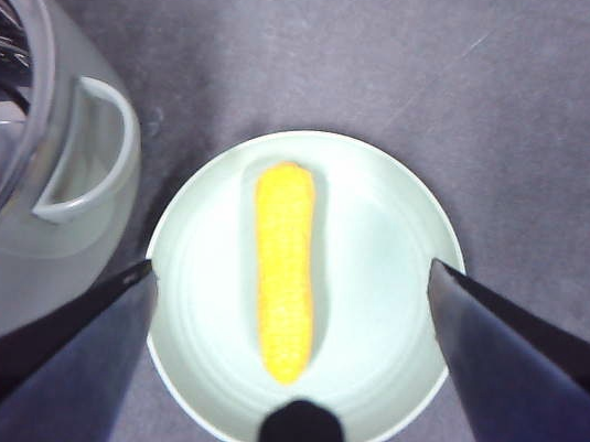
**Does the direction the gripper faces take it within 3 centimeters of the corn at column 286, row 185?**
no

**Tell me the along-axis distance from the gripper's tips to the corn at column 286, row 185. Measure in cm. No need to be exact. Tell me briefly.**
17 centimeters ahead.

